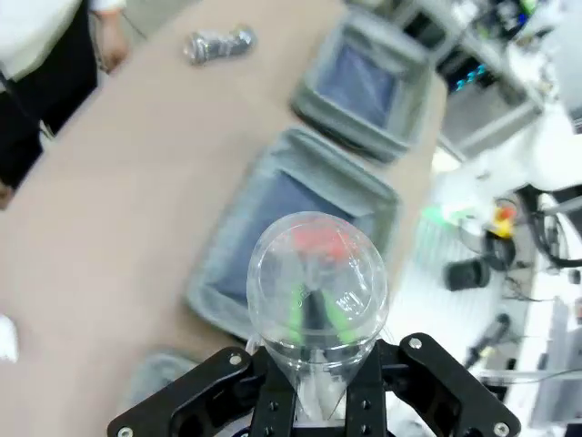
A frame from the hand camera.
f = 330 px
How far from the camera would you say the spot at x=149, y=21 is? about 139.8 centimeters
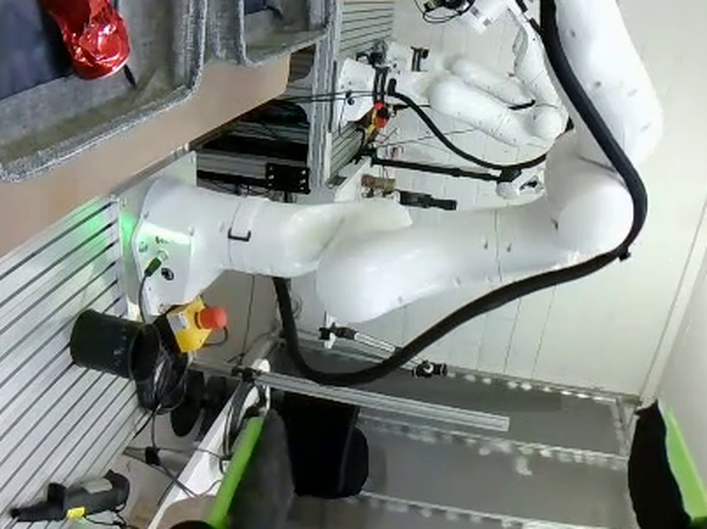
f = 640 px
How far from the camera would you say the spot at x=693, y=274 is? about 355.4 centimeters
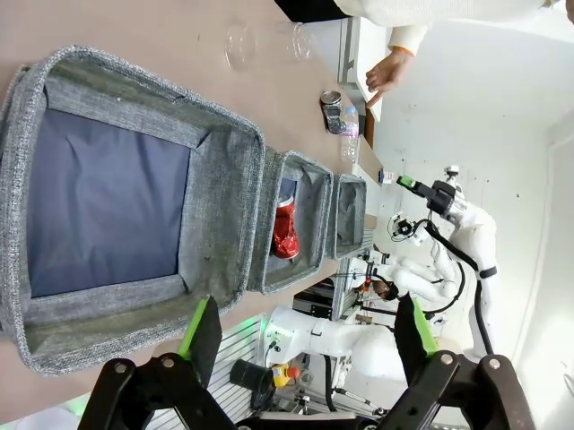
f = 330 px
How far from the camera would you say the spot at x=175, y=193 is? about 37.3 centimeters
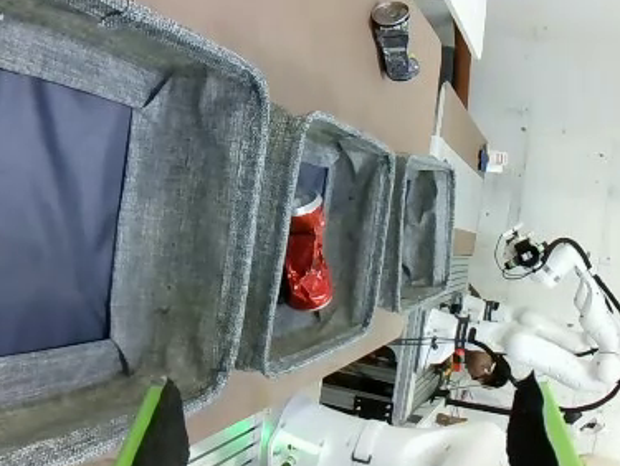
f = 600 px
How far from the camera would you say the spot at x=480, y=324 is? about 220.6 centimeters
